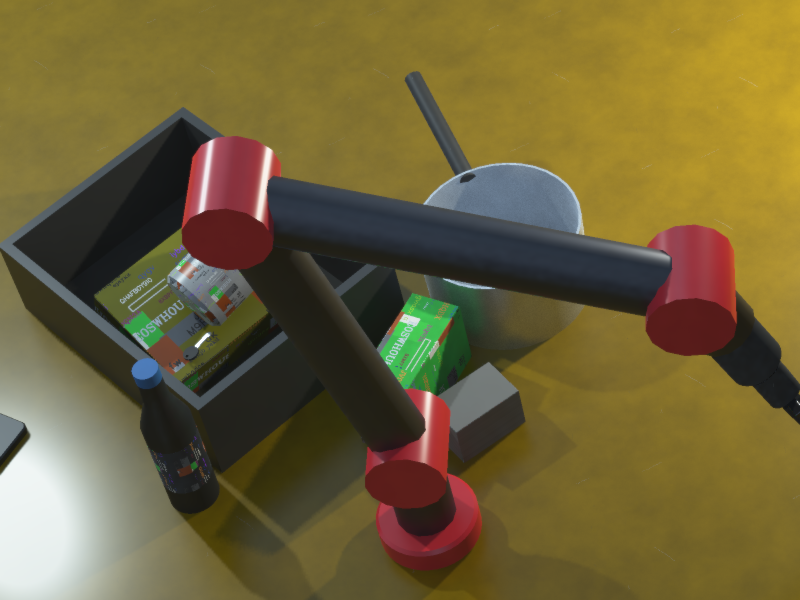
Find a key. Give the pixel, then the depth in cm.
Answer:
(194,350), 300.6 cm

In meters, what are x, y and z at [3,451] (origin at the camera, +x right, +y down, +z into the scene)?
(-0.474, 0.181, 3.044)

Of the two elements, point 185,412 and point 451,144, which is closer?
point 185,412

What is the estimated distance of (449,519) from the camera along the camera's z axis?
2.82 meters

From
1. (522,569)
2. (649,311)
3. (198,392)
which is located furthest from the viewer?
(198,392)

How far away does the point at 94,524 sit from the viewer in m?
2.96

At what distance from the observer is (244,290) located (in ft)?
9.79

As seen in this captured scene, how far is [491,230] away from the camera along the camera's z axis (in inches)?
97.44

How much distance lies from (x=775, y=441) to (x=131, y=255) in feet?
2.87

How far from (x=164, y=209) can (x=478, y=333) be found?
1.641 feet

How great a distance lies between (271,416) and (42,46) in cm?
80.7

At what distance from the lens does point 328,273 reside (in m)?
3.15

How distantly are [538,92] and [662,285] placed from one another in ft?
2.80

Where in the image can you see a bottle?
(174, 442)

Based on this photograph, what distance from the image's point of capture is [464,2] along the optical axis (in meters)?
3.43

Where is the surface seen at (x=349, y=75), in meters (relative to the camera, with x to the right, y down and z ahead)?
(-0.067, -0.298, 3.381)

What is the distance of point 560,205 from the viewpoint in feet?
10.06

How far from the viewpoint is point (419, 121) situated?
3301 millimetres

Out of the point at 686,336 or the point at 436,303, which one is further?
the point at 436,303
